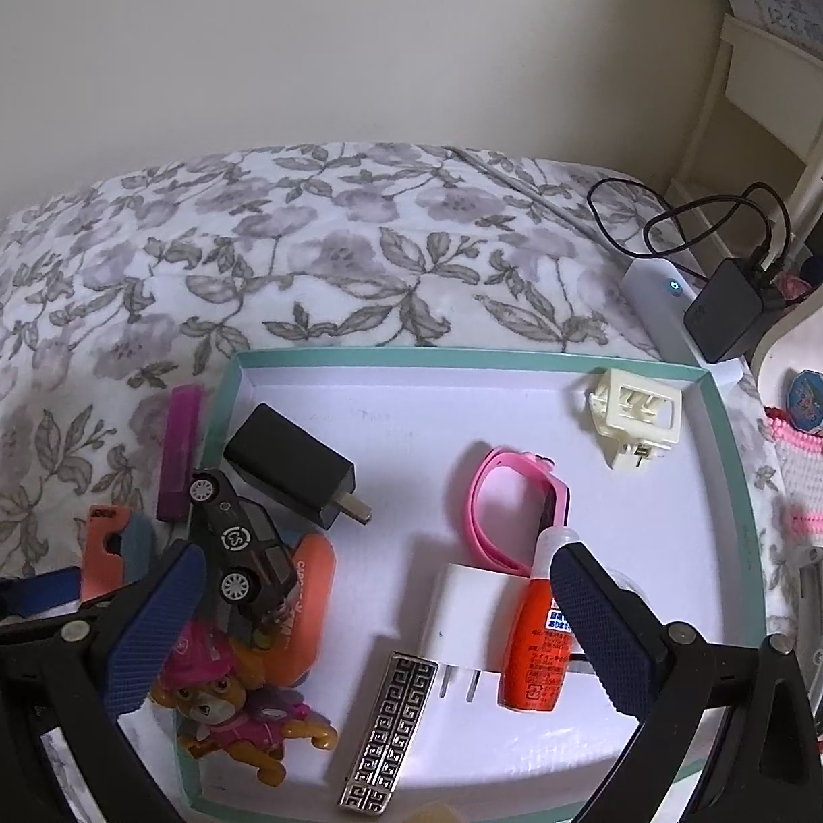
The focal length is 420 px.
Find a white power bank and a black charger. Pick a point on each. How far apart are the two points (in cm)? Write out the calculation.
White power bank: at (657, 311), depth ≈ 23.9 cm
Black charger: at (294, 465), depth ≈ 16.9 cm
Offset in the image plane ≈ 25.4 cm
Depth offset = 23.9 - 16.9 = 7.0 cm
Distance = sqrt(offset in the image plane^2 + depth offset^2) = sqrt(25.4^2 + 7.0^2) = 26.3 cm
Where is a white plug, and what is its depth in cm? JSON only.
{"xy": [464, 610], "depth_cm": 14.9}
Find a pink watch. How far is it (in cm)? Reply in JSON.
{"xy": [509, 506], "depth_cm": 19.7}
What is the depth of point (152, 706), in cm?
15.1
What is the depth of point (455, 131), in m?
0.38
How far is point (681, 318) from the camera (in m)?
0.22
